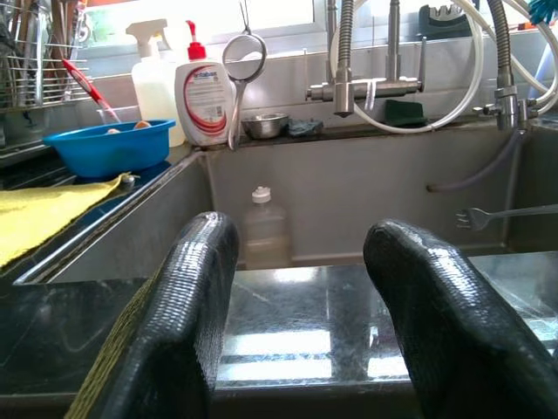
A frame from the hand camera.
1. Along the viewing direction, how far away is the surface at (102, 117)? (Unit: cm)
58.2 cm
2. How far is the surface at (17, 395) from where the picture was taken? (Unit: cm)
12.5 cm
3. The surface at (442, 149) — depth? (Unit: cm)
55.7 cm
